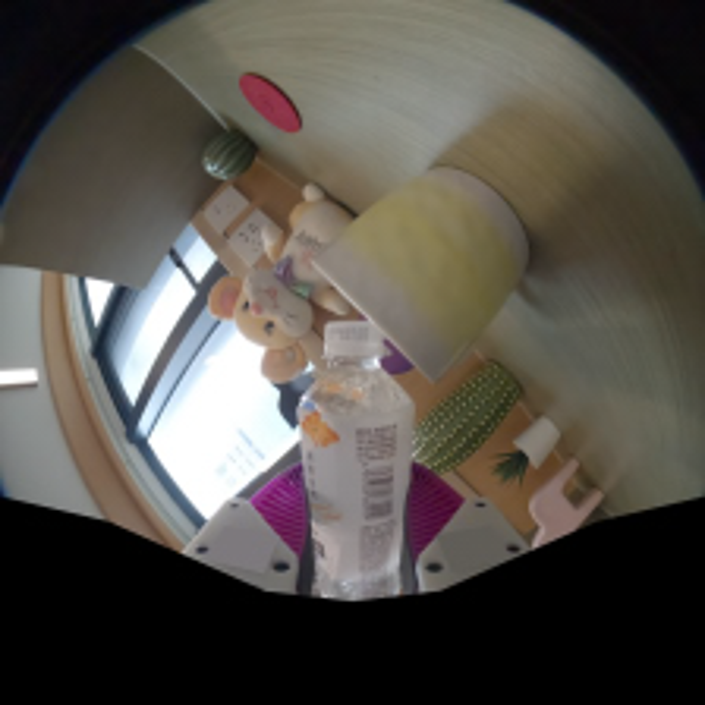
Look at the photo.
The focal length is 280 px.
The surface at 180,457 sits 127.6 centimeters from the camera.
Of the two, the surface at 278,199 and the surface at 404,228, the one nearest the camera is the surface at 404,228.
The distance separating the surface at 278,199 and the surface at 180,457 is roughly 149.7 centimeters.
The surface at 501,278 has a depth from the camera of 11.2 centimeters.
By my estimate, the surface at 335,278 is 11.1 centimeters from the camera.
Looking through the camera, the surface at 470,313 is about 11.3 centimeters away.
